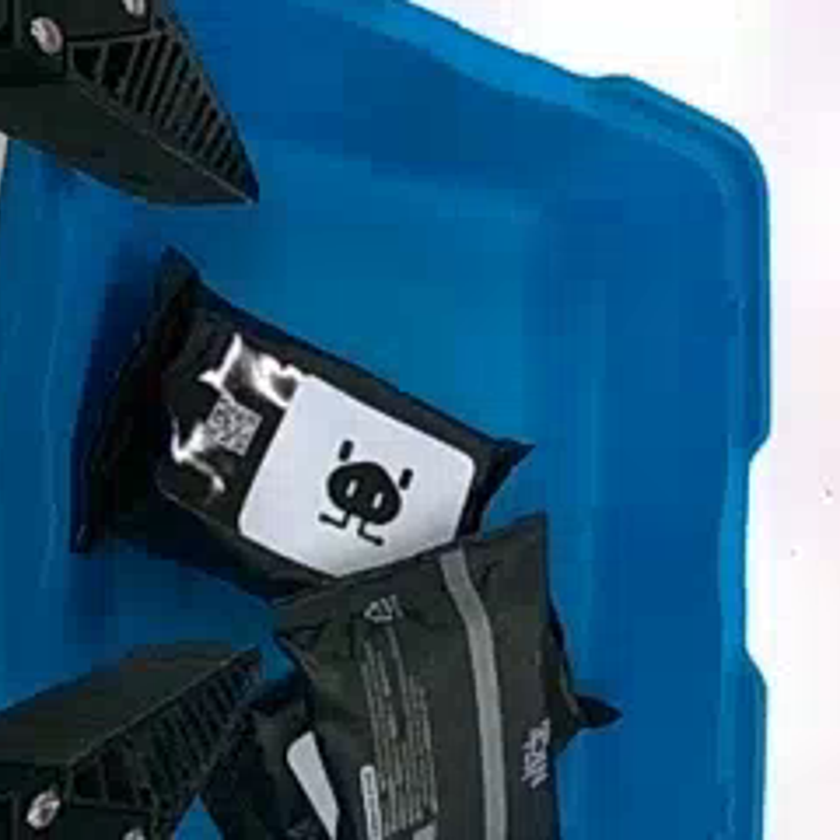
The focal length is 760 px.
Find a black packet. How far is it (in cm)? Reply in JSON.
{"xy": [253, 435], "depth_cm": 22.3}
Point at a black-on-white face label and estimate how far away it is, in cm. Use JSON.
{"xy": [358, 498], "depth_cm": 23.7}
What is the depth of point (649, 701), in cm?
29.4
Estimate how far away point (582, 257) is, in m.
0.322
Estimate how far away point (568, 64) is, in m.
0.340
